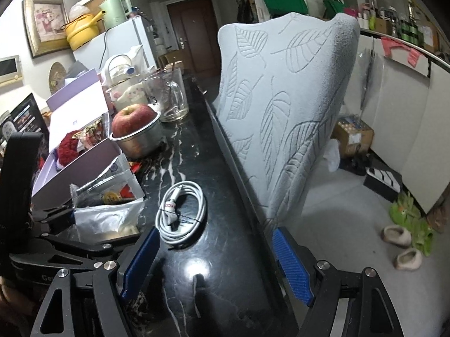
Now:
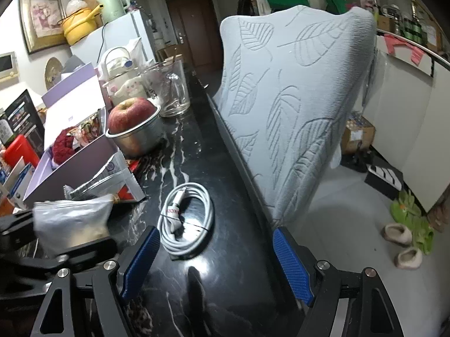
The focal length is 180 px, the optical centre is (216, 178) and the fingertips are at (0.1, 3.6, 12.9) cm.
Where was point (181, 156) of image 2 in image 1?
[179, 158]
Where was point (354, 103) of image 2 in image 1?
[340, 106]
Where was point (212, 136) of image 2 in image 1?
[209, 140]
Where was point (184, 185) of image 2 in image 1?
[181, 183]
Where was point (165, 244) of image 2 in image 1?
[162, 234]
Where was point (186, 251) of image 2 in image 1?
[180, 240]
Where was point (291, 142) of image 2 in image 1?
[282, 145]
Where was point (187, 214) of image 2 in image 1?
[183, 209]
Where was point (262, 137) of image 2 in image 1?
[256, 140]
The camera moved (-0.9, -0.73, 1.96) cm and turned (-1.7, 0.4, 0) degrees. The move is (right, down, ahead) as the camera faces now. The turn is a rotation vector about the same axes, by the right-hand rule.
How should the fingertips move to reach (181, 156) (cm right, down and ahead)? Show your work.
In image 1: (179, 158)
Lens distortion: small
With the camera's turn undone = (179, 158) rotated by (1.7, -0.4, 0) degrees = (178, 153)
Shift in x = 178 − 181 = -3 px, too small to triangulate
Depth by eye ≈ 24.4 cm
Right of the camera = (x − centre x) × depth / focal length = (181 − 216) × 24.4 / 180 = -4.7 cm
Down from the camera = (y − centre y) × depth / focal length = (156 − 178) × 24.4 / 180 = -3.0 cm
Offset = (right, down, depth) − fingertips = (-4.7, -3.0, 24.4) − (0.1, 3.6, 12.9) = (-4.8, -6.6, 11.5) cm
Between the fingers? no
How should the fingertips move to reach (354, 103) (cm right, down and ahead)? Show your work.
In image 1: (340, 106)
Lens distortion: too large to triangulate
Depth by eye ≈ 15.5 cm
Right of the camera ≈ 16.6 cm
Down from the camera ≈ -9.1 cm
Offset = (right, down, depth) − fingertips = (16.6, -9.1, 15.5) − (0.1, 3.6, 12.9) = (16.5, -12.7, 2.6) cm
Between the fingers? no
